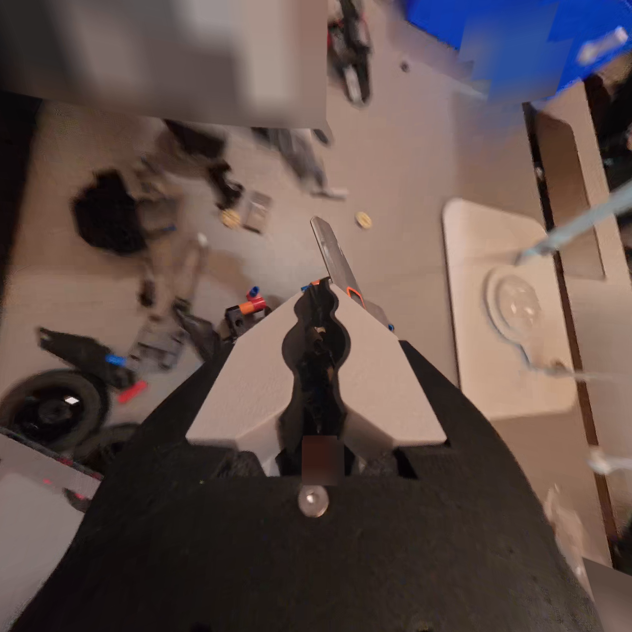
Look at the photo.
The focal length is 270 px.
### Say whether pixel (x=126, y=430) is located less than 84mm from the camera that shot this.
no

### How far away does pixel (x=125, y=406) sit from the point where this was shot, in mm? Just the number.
157

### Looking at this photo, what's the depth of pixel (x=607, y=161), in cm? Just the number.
142.4

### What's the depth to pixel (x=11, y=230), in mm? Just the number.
152

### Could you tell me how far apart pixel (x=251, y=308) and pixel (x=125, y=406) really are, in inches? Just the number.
3.7

